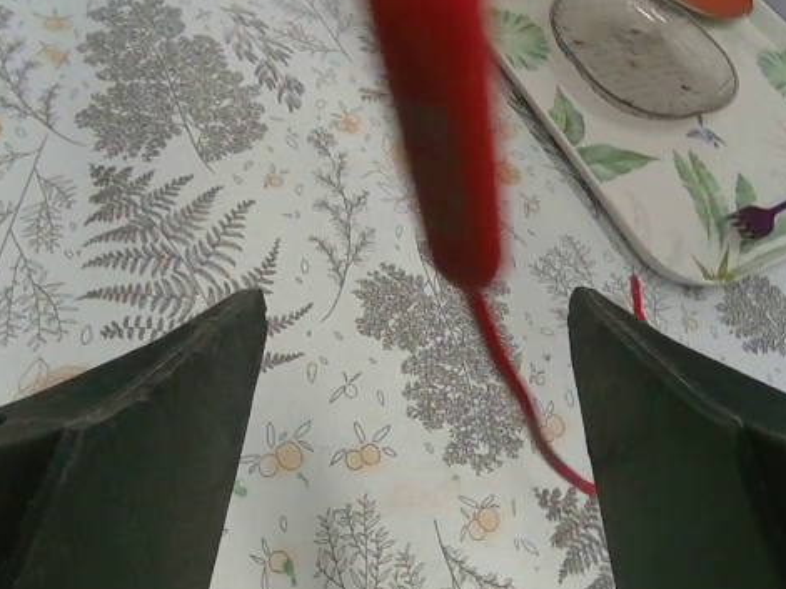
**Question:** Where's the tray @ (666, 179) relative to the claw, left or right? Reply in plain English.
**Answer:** Relative to the end effector, the tray @ (666, 179) falls on the right.

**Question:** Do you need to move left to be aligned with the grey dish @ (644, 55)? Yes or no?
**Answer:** no

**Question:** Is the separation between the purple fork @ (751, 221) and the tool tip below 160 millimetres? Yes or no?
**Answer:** no

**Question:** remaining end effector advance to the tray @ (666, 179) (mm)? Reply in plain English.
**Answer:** Along the gripper's pointing direction, the tray @ (666, 179) lies ahead of the fingertips by 231 millimetres.

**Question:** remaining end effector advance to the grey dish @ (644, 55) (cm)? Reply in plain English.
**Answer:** To be level with the grey dish @ (644, 55), the gripper must still advance 35.6 centimetres.

